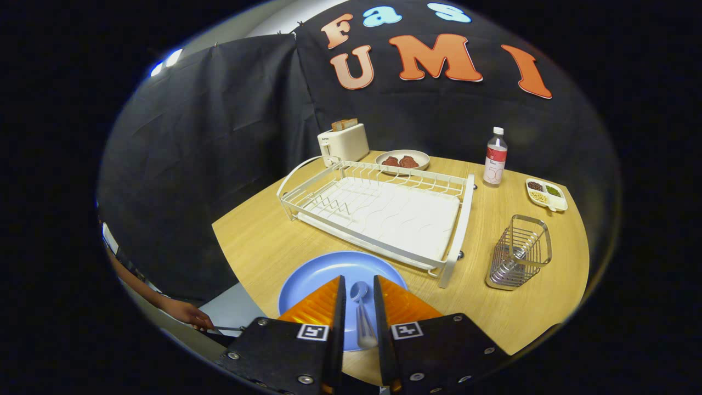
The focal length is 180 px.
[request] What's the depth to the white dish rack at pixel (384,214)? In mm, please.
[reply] About 386 millimeters.
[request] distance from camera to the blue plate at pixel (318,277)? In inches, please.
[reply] About 10.3 inches.
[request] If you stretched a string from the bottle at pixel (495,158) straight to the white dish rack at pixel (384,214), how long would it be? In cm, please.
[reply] About 33.9 centimeters.
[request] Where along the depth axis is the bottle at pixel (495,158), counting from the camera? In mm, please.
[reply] About 344 millimeters.
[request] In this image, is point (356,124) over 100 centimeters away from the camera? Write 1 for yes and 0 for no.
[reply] 0
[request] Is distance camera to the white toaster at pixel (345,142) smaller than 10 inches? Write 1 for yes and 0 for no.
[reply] 0
